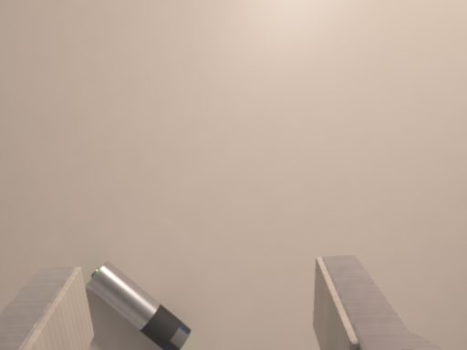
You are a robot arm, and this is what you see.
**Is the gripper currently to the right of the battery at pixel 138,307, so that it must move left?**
Yep.

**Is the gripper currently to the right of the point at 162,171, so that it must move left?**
Yep.

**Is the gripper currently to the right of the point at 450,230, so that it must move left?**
Nope.

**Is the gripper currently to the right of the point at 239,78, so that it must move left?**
Nope.

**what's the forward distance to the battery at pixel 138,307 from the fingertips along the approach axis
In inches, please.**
Roughly 1.8in.

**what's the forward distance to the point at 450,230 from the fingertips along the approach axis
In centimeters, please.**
11.4cm from the fingertips.

